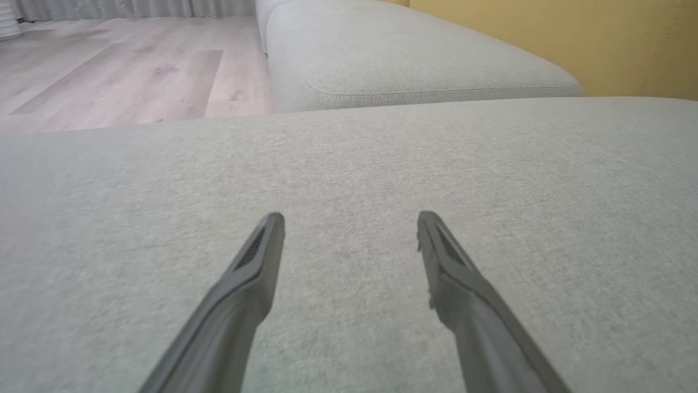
<question>Which object lies further away from the lens, the spot at (473, 356) or the spot at (73, 163)? Format: JSON</question>
<answer>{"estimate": "spot at (73, 163)"}</answer>
<question>How far away does the spot at (384, 244) sit from the point where this was shot? Report lengths in inches. A rough figure will do. Format: JSON</question>
<answer>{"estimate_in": 7}</answer>
<question>Judging from the image, how far is the spot at (73, 163) from the spot at (33, 82)? Report lengths in inches. A rough figure will do. Format: JSON</question>
<answer>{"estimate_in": 73}</answer>
<question>Quick sanity check: the spot at (282, 59) more than 20 inches out from the camera? Format: JSON</question>
<answer>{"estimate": true}</answer>
<question>between the spot at (512, 24) and the spot at (158, 288) which is further from camera
Format: JSON</question>
<answer>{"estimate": "spot at (512, 24)"}</answer>
<question>The spot at (33, 82): more than 30 inches from the lens or not? Format: JSON</question>
<answer>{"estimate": true}</answer>
